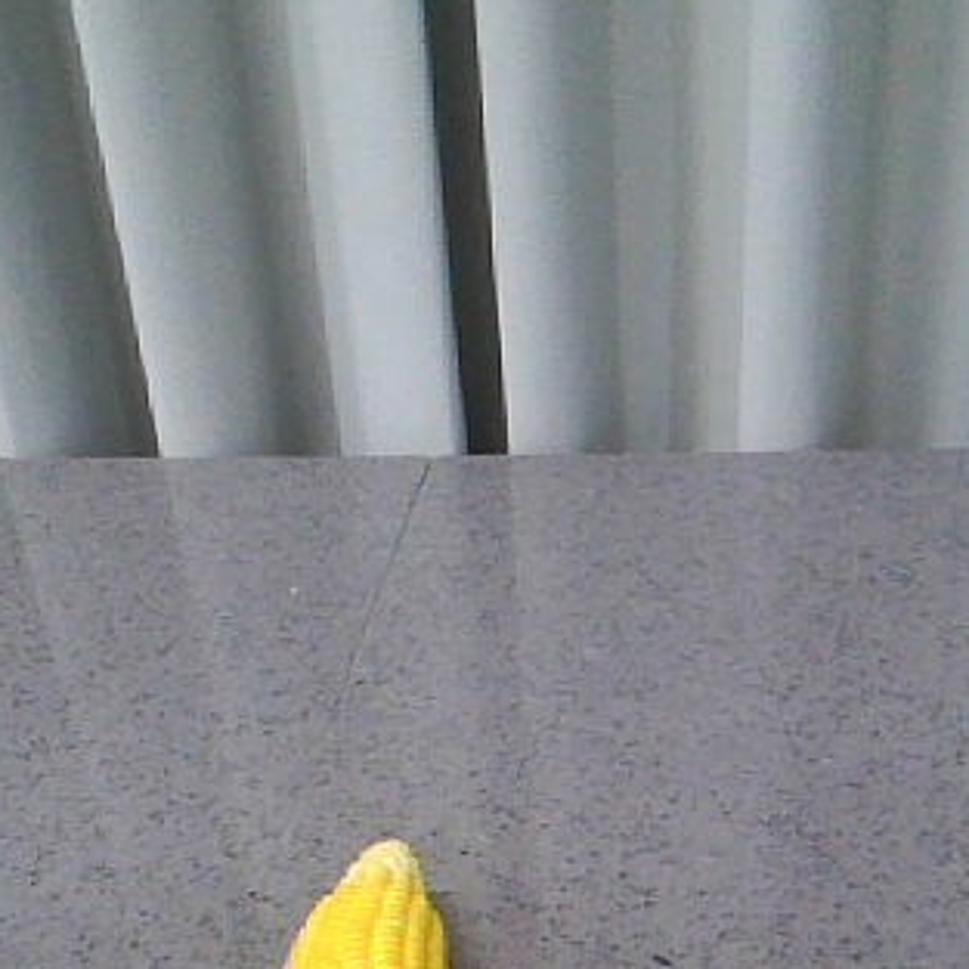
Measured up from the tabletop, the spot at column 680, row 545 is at 0 mm.
